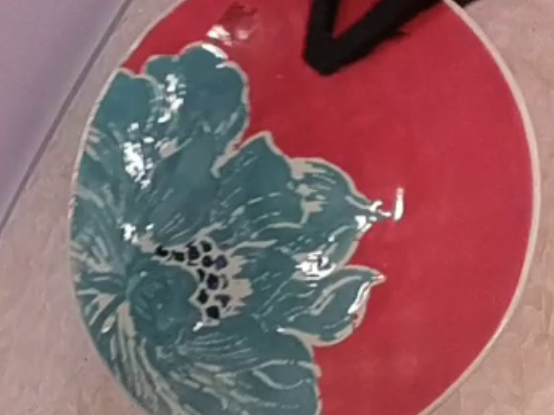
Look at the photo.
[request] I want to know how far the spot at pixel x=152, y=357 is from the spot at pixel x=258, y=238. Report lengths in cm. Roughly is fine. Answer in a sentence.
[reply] Measured in 3D, the distance from the spot at pixel x=152, y=357 to the spot at pixel x=258, y=238 is 7cm.
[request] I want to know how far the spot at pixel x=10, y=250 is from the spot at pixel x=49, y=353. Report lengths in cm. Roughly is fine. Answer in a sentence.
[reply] Measured in 3D, the distance from the spot at pixel x=10, y=250 to the spot at pixel x=49, y=353 is 13cm.
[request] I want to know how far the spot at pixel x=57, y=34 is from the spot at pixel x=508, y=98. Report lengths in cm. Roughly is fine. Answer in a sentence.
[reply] Measured in 3D, the distance from the spot at pixel x=57, y=34 to the spot at pixel x=508, y=98 is 52cm.
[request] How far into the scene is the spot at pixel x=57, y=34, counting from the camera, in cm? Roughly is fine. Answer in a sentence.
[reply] Looking through the camera, the spot at pixel x=57, y=34 is about 57cm away.
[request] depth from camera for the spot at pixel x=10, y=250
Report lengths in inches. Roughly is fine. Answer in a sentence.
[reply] The spot at pixel x=10, y=250 is at a depth of 20in.
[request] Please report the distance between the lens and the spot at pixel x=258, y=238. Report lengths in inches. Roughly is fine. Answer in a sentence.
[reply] Relative to the camera, the spot at pixel x=258, y=238 sits at a depth of 9in.
